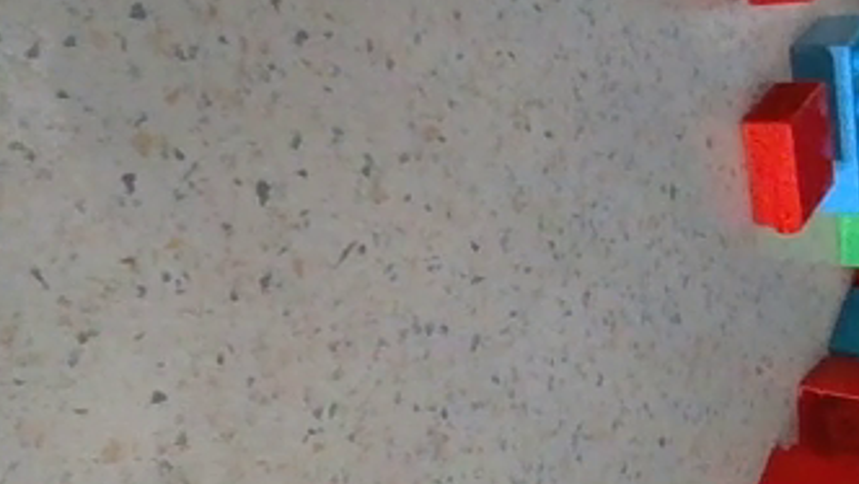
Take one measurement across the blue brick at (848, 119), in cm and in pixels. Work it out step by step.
True size: about 6.9 cm
Edges: (839, 16), (858, 214)
Size in the image = sqrt((858 - 839)^2 + (214 - 16)^2) = 199 px
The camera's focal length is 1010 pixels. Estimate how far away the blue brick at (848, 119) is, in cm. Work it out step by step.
Depth = focal length * true size / size in the image = 1010 * 6.9 / 199 = 35.0 cm
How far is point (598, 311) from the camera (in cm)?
26.6
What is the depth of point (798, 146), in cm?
31.4
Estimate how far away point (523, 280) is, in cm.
23.9
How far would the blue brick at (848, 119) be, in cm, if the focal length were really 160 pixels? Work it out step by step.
Depth = focal length * true size / size in the image = 160 * 6.9 / 199 = 5.5 cm
